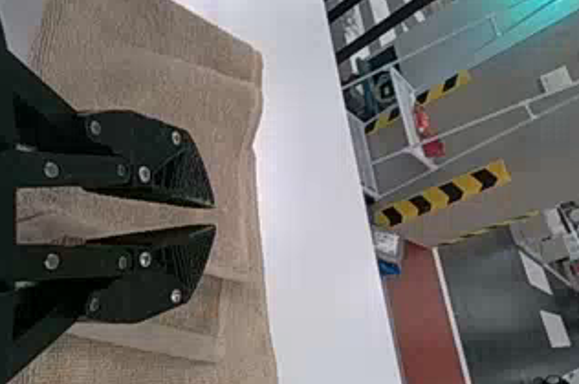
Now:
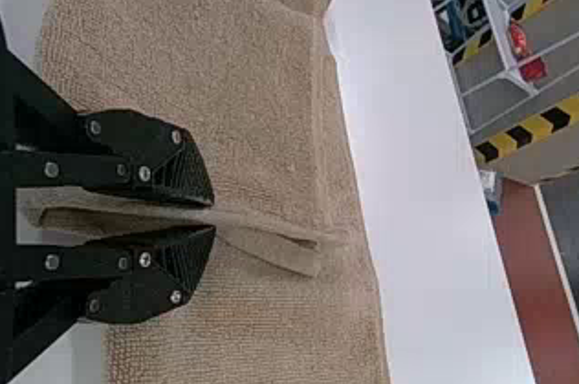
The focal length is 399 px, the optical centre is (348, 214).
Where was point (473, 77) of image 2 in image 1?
[382, 149]
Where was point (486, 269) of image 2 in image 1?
[378, 352]
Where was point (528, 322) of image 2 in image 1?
[423, 381]
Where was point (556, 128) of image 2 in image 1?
[451, 201]
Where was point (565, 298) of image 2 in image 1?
[456, 357]
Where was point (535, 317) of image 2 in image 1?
[430, 375]
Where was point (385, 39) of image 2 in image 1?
[301, 137]
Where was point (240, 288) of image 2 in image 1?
out of view
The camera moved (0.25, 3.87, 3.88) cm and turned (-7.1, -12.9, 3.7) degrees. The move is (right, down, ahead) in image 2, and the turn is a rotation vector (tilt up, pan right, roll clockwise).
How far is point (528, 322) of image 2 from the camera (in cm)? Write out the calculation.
Same point in image 1: (423, 381)
Lens distortion: small
Without the rotation = (423, 381) rotated by (7.1, 12.9, -3.7) degrees = (526, 327)
Disparity in y = 327 - 322 = 5 px, too small to triangulate
Estimated depth ≈ 218.6 cm
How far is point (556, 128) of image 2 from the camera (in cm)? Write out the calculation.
Same point in image 1: (451, 201)
Lens distortion: small
Without the rotation = (451, 201) rotated by (7.1, 12.9, -3.7) degrees = (554, 137)
Disparity in y = 137 - 128 = 9 px, too small to triangulate
Estimated depth ≈ 194.5 cm
